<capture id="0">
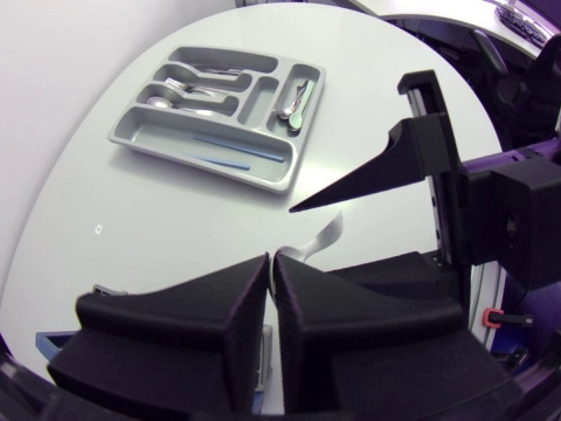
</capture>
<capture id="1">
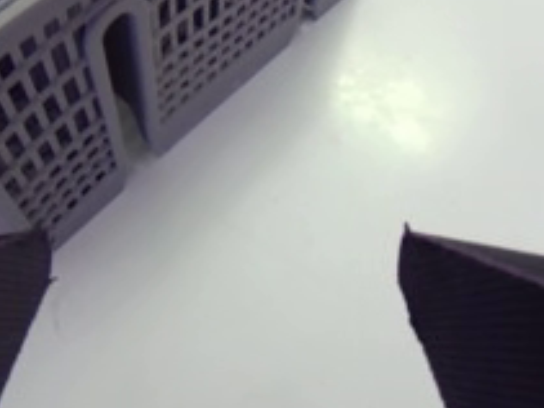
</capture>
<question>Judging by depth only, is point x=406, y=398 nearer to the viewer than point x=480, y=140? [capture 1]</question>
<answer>yes</answer>
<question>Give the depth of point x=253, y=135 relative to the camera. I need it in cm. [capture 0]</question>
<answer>41.4 cm</answer>
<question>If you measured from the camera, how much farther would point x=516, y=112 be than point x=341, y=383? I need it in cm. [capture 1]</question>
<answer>5.4 cm</answer>
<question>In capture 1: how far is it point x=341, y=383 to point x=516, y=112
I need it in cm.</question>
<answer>14.8 cm</answer>
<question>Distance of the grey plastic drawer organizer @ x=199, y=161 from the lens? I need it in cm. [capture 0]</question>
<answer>38.7 cm</answer>
